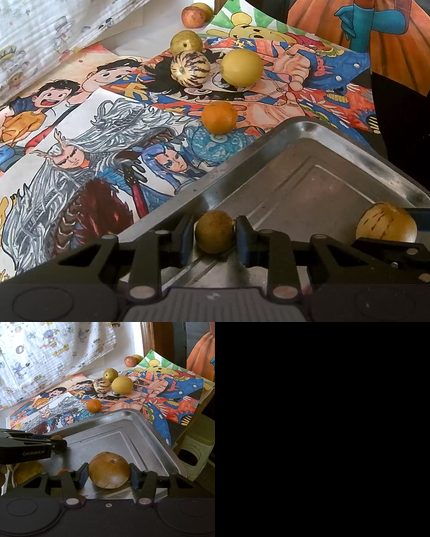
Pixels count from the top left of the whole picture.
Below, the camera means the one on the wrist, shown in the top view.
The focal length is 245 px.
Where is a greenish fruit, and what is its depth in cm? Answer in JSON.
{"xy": [187, 42], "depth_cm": 34.8}
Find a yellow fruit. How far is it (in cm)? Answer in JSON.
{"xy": [241, 67], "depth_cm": 29.7}
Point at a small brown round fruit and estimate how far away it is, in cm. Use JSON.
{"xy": [214, 239], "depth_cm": 14.1}
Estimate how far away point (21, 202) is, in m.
0.16
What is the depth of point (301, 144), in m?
0.24
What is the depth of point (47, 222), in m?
0.15
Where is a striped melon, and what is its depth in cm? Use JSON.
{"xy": [191, 64], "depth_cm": 28.9}
